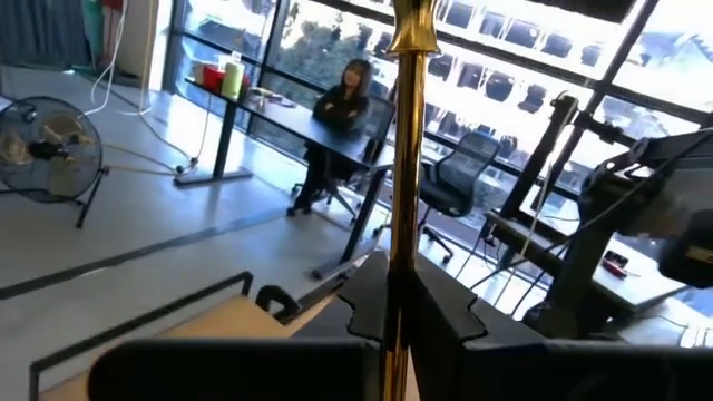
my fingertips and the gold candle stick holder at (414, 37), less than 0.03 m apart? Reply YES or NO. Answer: NO
